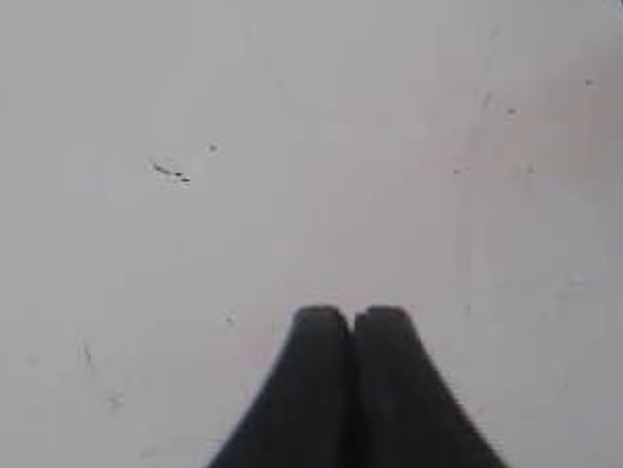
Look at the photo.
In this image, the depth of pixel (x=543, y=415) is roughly twenty-six centimetres.
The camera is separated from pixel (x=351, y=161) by thirty-two centimetres.
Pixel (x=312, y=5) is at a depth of thirty-eight centimetres.
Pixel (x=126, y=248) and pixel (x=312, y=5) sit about thirteen centimetres from each other.
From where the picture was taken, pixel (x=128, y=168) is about thirty-two centimetres away.
